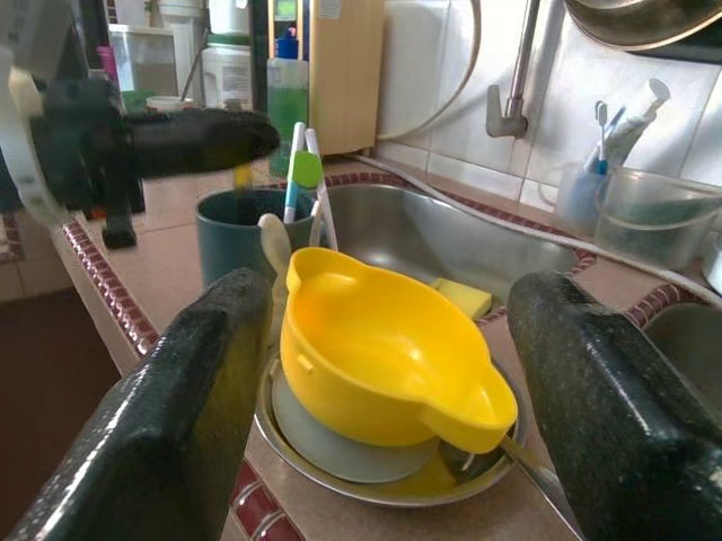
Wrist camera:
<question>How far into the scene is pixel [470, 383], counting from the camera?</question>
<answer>The depth of pixel [470, 383] is 23.7 cm.</answer>
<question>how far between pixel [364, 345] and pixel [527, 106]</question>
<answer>The real-world distance between pixel [364, 345] and pixel [527, 106] is approximately 52.8 cm.</answer>
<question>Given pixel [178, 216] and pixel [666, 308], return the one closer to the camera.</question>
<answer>The nearer to the camera, of pixel [178, 216] and pixel [666, 308], is pixel [666, 308].</answer>
